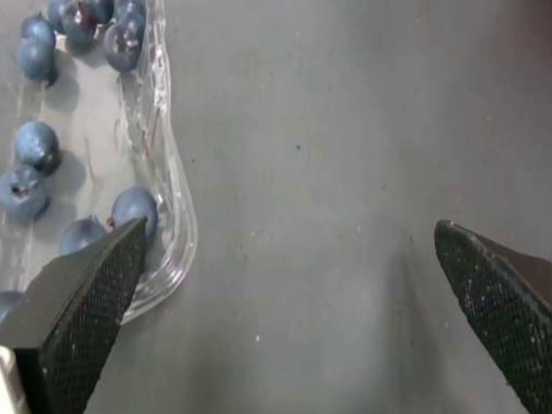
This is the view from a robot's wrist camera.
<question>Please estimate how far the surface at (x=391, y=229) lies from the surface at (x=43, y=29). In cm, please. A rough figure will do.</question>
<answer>21 cm</answer>
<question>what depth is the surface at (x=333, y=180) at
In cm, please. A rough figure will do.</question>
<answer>16 cm</answer>
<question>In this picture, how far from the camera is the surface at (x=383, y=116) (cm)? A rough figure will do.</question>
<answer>18 cm</answer>
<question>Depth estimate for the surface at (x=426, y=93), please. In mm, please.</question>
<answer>181 mm</answer>
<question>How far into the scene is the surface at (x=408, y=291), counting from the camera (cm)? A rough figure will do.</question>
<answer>13 cm</answer>
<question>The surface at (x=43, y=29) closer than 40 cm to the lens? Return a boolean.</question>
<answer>true</answer>
